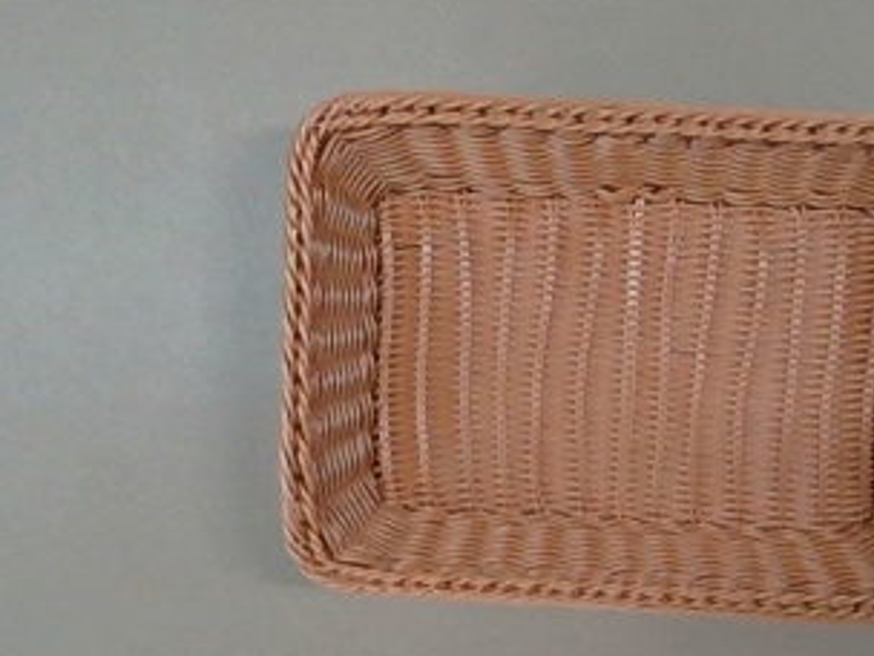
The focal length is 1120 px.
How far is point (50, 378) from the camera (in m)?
0.609
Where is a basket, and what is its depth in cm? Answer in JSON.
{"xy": [651, 355], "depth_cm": 59.9}
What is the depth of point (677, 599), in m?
0.553
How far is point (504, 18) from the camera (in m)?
0.589
